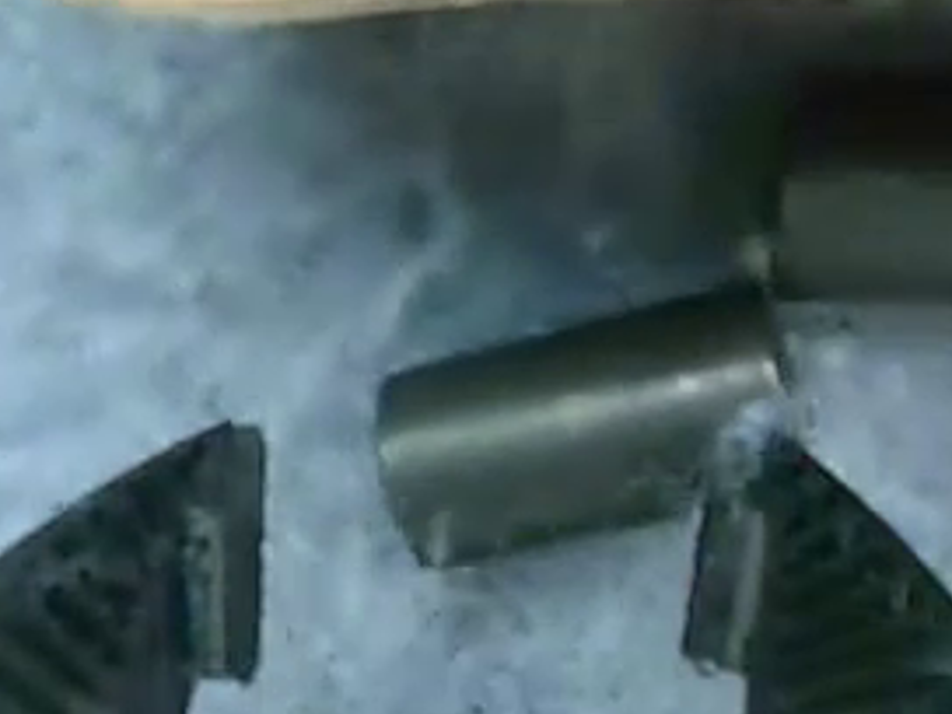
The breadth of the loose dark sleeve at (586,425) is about 1.7 cm.
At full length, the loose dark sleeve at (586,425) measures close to 3.4 cm.
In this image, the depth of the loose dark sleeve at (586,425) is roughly 12.9 cm.
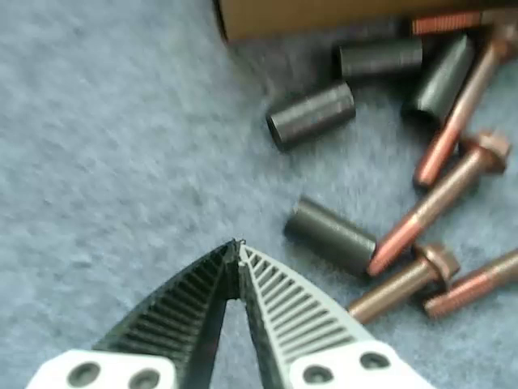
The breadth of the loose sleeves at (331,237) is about 1.7 cm.
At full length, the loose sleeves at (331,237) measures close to 3.4 cm.
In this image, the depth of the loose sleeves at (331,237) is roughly 14.0 cm.
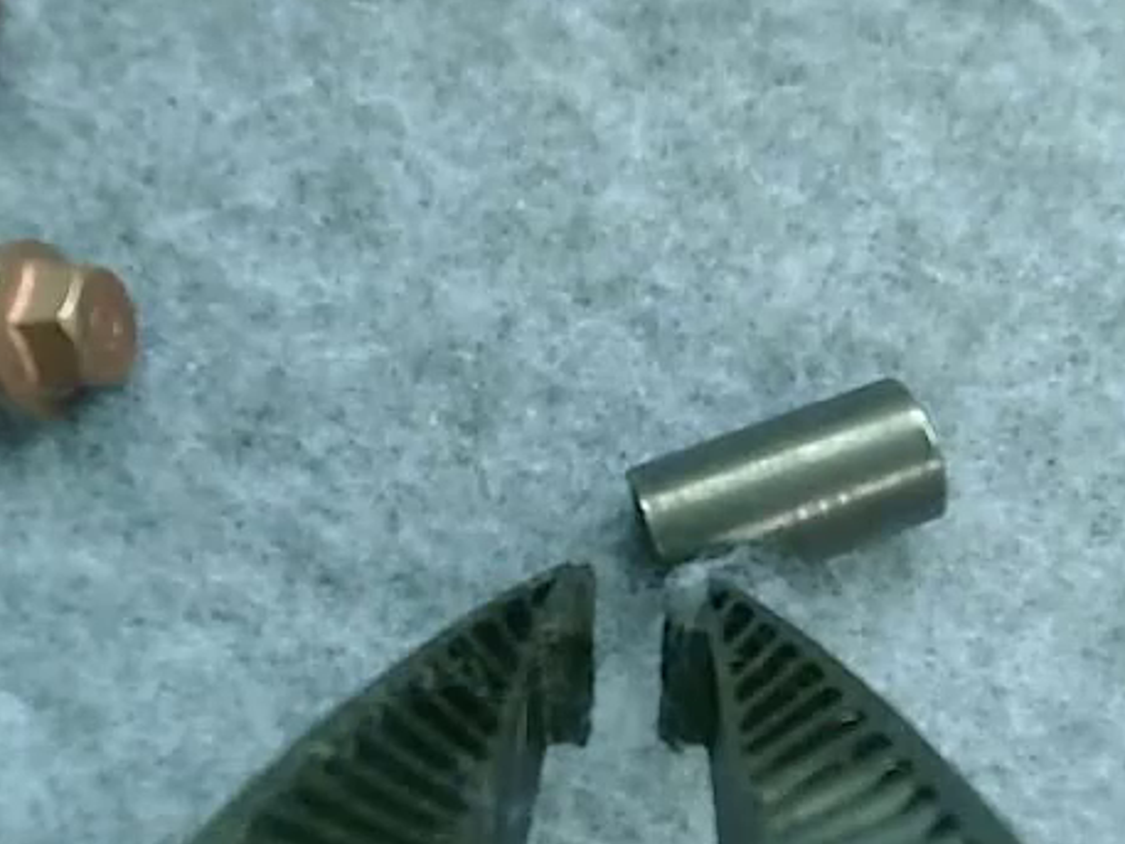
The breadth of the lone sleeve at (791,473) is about 1.7 cm.
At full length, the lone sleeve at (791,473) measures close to 3.5 cm.
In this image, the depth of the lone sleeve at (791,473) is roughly 12.6 cm.
